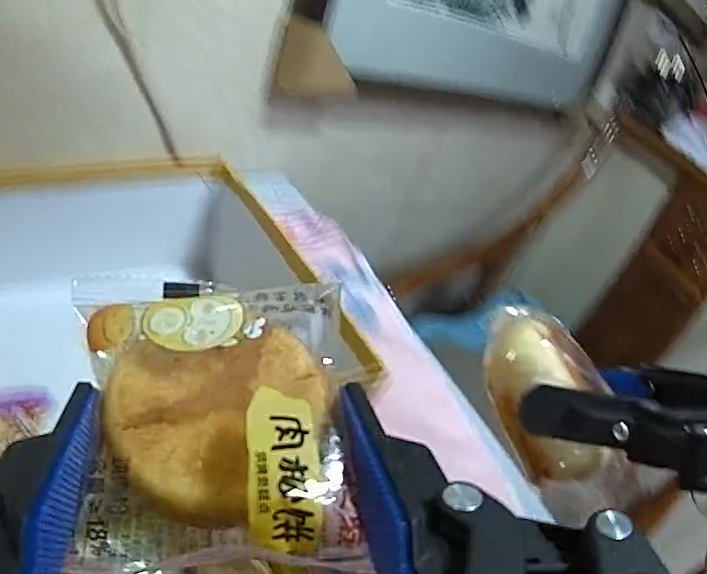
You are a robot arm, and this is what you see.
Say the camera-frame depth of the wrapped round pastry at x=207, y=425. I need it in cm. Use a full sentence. The z-distance from the camera to the wrapped round pastry at x=207, y=425 is 10.5 cm.
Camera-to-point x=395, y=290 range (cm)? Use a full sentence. Relative to the camera, point x=395, y=290 sits at a depth of 83.0 cm.
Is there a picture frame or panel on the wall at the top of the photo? Yes, there is.
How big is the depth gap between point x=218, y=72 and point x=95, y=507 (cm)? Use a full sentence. Depth-wise, point x=218, y=72 exceeds point x=95, y=507 by 44.3 cm.
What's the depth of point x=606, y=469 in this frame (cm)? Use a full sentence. The depth at point x=606, y=469 is 17.0 cm.
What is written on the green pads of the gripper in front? The pads on the front gripper are blue, not green, and no writing can be seen on them.
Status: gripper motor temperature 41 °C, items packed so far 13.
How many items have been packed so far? 13 items have been packed so far.
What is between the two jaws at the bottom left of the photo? It is a round, golden-brown pastry in a clear wrapper with a yellow label.
